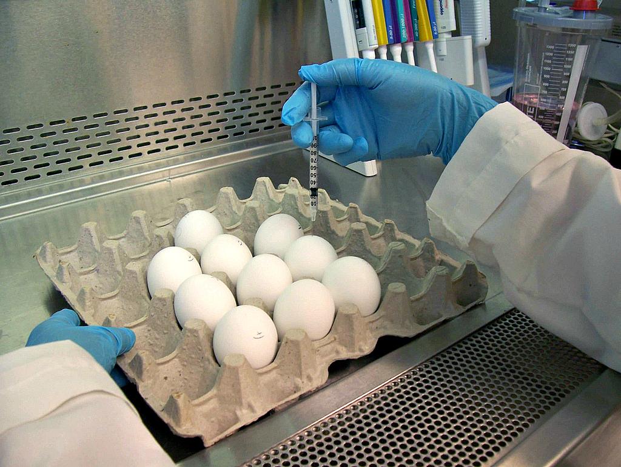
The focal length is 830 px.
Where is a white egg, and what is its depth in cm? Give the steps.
Location: (247, 336)
Endpoints: (215, 328), (278, 344)
Apparent span = √((278 - 215)² + (344 - 328)²) = 65 px
Actual span ≈ 4.3 cm
Depth = focal length × actual span / apparent span = 830 × 4.3 / 65 = 54.9 cm
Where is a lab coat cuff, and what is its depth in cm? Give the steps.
Location: (485, 172)
Endpoints: (435, 235), (528, 118)
Apparent span = √((528 - 435)² + (235 - 118)²) = 149 px
Actual span ≈ 10.5 cm
Depth = focal length × actual span / apparent span = 830 × 10.5 / 149 = 58.5 cm
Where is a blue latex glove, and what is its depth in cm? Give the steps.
Location: (382, 110)
Endpoints: (284, 107), (492, 107)
Apparent span = 492 - 284 = 208 px
Actual span ≈ 16.7 cm
Depth = focal length × actual span / apparent span = 830 × 16.7 / 208 = 66.6 cm
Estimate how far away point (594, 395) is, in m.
0.53
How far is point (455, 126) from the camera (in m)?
0.65
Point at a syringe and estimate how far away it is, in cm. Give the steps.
Location: (314, 150)
Endpoints: (313, 221), (314, 82)
Apparent span = √((314 - 313)² + (221 - 82)²) = 139 px
Actual span ≈ 11.5 cm
Depth = focal length × actual span / apparent span = 830 × 11.5 / 139 = 68.7 cm
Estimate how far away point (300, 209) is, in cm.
70.8
